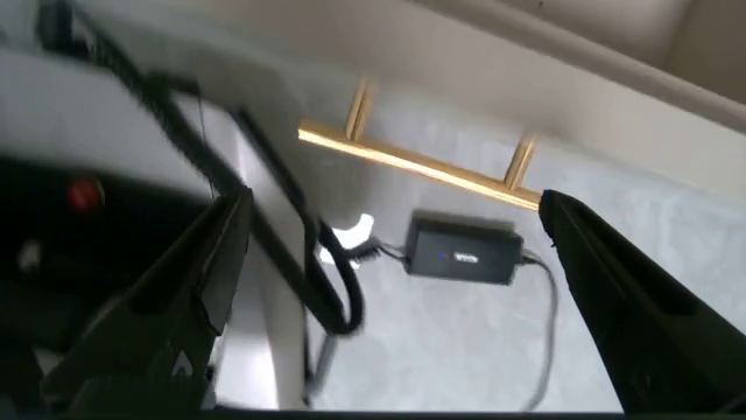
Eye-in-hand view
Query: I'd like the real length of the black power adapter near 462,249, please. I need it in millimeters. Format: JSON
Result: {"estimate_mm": 243}
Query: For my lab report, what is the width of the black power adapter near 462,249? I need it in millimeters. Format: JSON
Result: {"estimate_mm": 133}
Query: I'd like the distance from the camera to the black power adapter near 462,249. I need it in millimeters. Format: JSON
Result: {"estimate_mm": 786}
